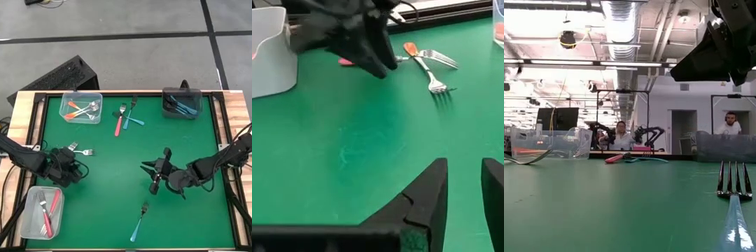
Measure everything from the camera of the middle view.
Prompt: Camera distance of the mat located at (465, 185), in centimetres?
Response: Around 26.3 centimetres.

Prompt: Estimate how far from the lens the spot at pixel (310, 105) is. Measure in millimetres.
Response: It's roughly 405 millimetres from the lens.

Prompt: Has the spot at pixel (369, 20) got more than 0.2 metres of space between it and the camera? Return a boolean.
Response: true

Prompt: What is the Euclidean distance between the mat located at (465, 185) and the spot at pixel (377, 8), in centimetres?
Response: roughly 26.5 centimetres

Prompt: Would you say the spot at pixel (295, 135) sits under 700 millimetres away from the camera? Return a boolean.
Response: true

